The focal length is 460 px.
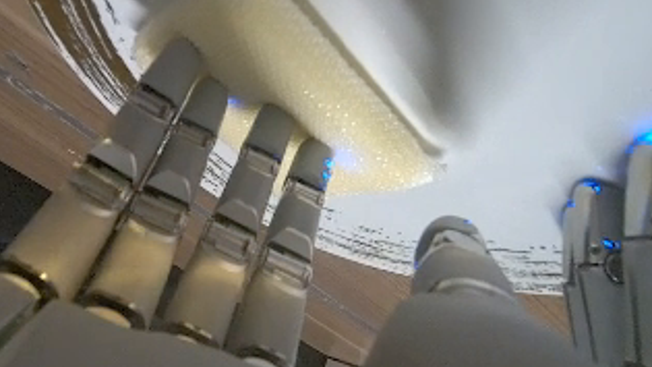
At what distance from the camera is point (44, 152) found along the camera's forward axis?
335 millimetres

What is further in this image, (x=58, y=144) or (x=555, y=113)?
(x=58, y=144)

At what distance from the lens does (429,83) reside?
0.139 m

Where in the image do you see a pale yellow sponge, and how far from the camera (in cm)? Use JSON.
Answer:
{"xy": [305, 88], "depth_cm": 14.0}

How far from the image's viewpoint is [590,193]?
16.0 cm

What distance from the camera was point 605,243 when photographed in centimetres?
15.8

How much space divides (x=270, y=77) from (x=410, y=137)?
1.85 inches

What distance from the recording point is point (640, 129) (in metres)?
0.146

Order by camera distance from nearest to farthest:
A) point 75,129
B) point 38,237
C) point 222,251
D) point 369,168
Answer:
point 38,237
point 222,251
point 369,168
point 75,129

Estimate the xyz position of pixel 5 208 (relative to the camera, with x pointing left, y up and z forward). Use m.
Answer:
(0.361, -0.024, 0.452)

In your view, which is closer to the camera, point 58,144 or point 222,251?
point 222,251

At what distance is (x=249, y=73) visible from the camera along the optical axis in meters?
0.139

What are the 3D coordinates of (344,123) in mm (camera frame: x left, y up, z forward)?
(-4, 17, 149)

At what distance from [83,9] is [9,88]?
0.538 ft

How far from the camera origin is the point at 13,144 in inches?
13.44

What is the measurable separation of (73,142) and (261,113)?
21.9 centimetres

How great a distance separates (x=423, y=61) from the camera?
133 millimetres

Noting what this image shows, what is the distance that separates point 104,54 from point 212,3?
0.056 m
